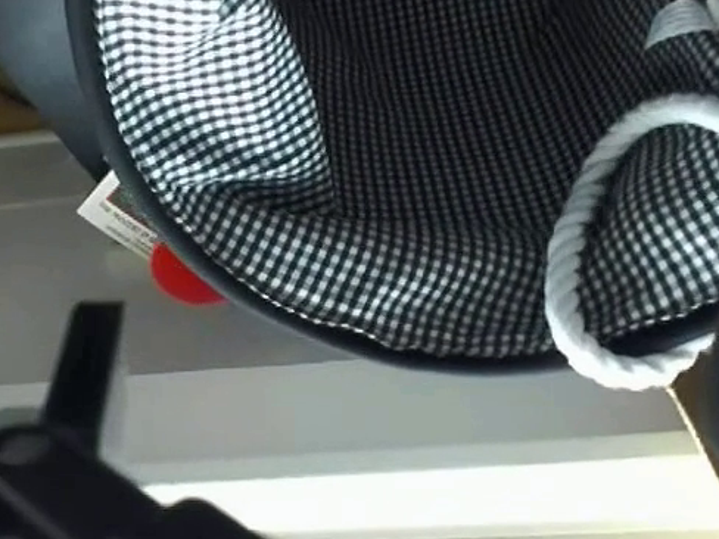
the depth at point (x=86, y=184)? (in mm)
It's roughly 1348 millimeters from the lens.
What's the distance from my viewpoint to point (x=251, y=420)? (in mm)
Estimated at 833 millimeters.
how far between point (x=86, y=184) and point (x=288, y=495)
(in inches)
roughly 27.0 inches
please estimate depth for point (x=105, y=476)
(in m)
Estimated at 0.108 meters.
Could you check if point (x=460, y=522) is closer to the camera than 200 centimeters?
Yes
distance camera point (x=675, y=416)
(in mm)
Maybe 787 millimeters.
